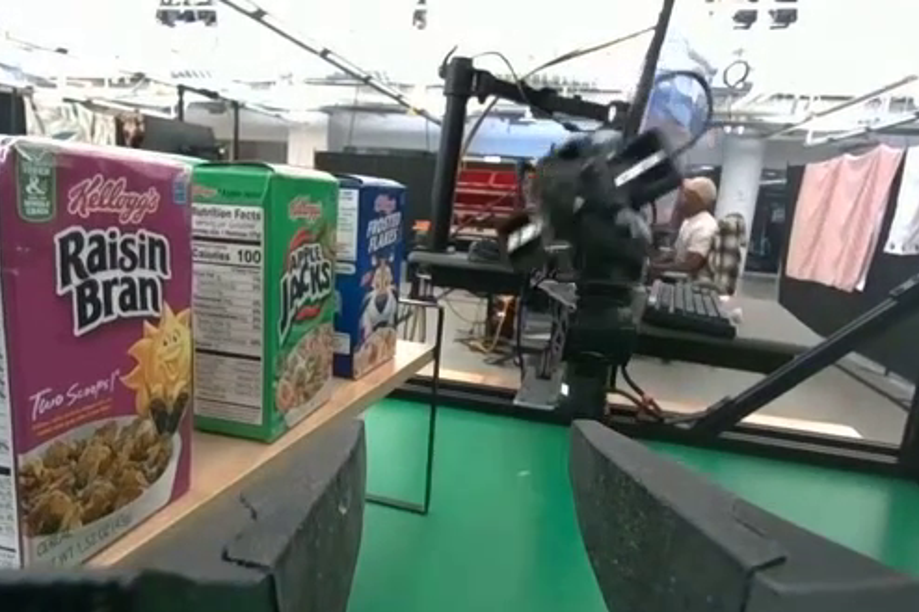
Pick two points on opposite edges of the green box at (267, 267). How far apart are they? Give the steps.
Real size ≈ 12.2 cm
Endpoints: (264, 163), (273, 438)
Size in pixels = sqrt((273 - 264)^2 + (438 - 163)^2) = 275 px
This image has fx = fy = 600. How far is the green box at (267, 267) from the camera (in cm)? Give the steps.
Depth = focal length * real size / size in pixels = 600 * 12.2 / 275 = 26.6 cm
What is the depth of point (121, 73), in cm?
495.7
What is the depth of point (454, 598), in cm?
40.8
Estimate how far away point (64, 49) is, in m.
4.880
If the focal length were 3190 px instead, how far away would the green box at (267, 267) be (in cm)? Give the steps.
Depth = focal length * real size / size in pixels = 3190 * 12.2 / 275 = 141.5 cm
